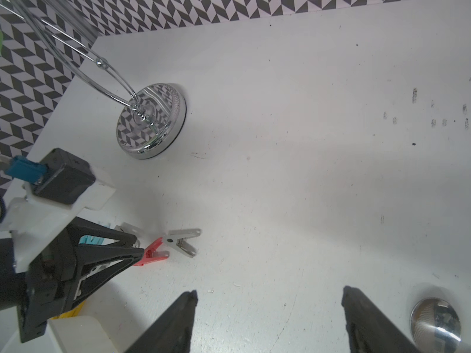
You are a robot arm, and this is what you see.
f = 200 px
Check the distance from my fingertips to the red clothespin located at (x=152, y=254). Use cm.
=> 24.5 cm, roughly.
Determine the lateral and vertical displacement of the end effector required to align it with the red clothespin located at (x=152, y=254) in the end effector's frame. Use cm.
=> Move 14.9 cm to the left and 12.6 cm down.
